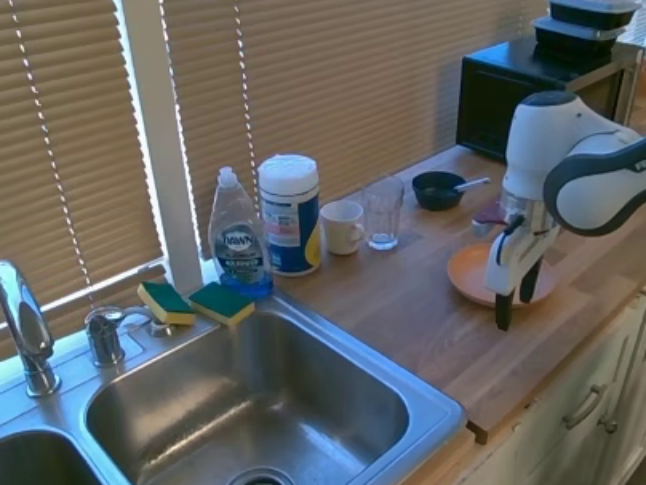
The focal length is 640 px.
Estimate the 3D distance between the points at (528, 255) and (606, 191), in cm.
21.0
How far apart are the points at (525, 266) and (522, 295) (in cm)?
13.4
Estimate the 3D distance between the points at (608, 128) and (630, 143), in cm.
3.2
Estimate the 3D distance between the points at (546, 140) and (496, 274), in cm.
18.9
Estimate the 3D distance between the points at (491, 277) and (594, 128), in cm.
23.2
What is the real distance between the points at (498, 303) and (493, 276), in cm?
8.7
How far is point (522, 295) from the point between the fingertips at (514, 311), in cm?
4.0
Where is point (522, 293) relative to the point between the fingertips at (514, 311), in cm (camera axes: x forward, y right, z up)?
2.5, 2.0, 2.5
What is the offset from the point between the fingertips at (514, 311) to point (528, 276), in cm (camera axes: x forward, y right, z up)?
0.4, 2.4, 5.5
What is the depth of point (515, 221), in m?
0.862
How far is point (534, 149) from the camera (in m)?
0.816
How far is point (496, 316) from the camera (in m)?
0.958
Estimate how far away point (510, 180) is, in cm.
86.5
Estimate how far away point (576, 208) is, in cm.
72.9
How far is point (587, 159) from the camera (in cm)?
72.1
